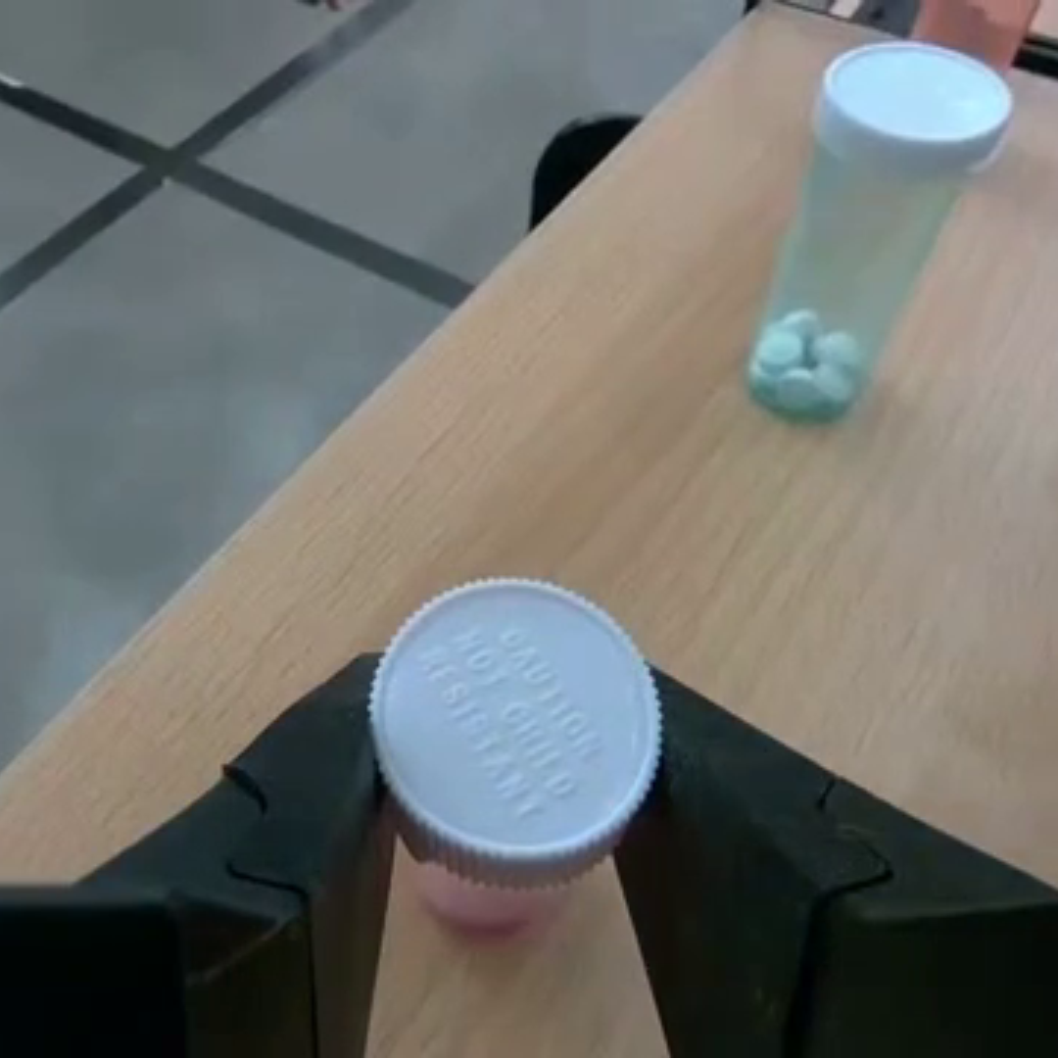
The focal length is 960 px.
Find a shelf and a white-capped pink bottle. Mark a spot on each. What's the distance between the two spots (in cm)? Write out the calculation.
Shelf: at (1009, 615), depth: about 15.0 cm
White-capped pink bottle: at (512, 756), depth: about 8.4 cm
Gap across the image: about 8.6 cm
Depth gap = 15.0 - 8.4 = 6.6 cm
Distance = sqrt(gap across the image^2 + depth gap^2) = sqrt(8.6^2 + 6.6^2) = 10.8 cm
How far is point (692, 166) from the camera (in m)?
0.222
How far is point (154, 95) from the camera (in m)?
2.045
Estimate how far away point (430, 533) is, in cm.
16.6
